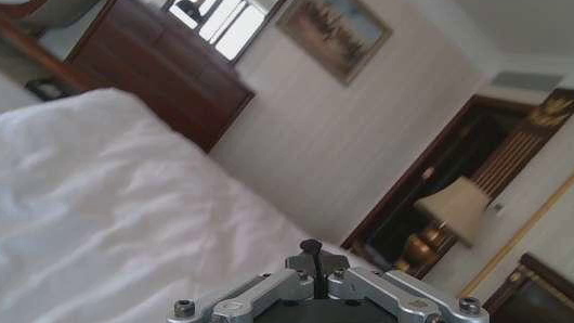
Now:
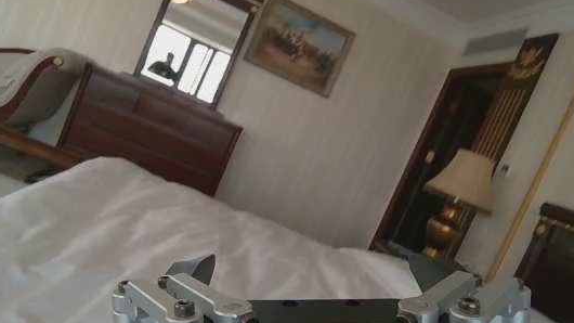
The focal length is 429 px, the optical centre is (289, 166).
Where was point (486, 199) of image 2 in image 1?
[471, 232]
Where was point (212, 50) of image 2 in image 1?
[245, 3]
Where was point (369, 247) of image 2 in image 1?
[344, 243]
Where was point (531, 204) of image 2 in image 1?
[512, 249]
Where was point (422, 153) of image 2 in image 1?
[421, 168]
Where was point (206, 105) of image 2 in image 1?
[225, 60]
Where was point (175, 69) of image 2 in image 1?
[202, 13]
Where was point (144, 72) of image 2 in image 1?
[172, 7]
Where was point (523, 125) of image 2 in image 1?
[529, 171]
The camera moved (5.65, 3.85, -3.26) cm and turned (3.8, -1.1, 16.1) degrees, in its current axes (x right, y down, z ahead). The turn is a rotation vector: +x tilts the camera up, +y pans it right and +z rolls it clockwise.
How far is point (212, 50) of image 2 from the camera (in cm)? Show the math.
Same point in image 1: (245, 3)
Lens distortion: small
Without the rotation = (245, 3) rotated by (-3.8, 1.1, -16.1) degrees = (216, 52)
Shift in x = 216 - 212 = 4 px, too small to triangulate
Depth ≈ 343.3 cm
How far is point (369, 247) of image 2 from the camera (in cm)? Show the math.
Same point in image 1: (344, 243)
Lens distortion: small
Without the rotation = (344, 243) rotated by (-3.8, 1.1, -16.1) degrees = (377, 253)
Shift in x = 377 - 369 = 8 px, too small to triangulate
Depth ≈ 393.5 cm
